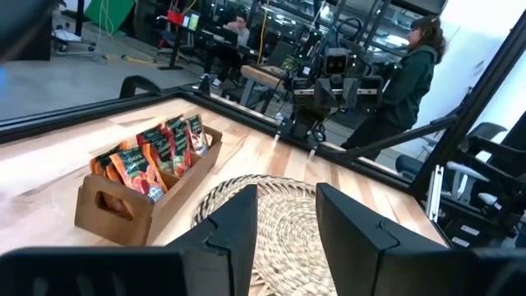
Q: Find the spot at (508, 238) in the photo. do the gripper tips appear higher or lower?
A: higher
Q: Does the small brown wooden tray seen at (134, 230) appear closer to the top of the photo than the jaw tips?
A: no
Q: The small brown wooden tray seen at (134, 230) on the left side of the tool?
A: yes
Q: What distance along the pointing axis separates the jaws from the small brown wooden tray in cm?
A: 12.2
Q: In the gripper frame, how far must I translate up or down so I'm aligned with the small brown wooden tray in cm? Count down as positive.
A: 10.8
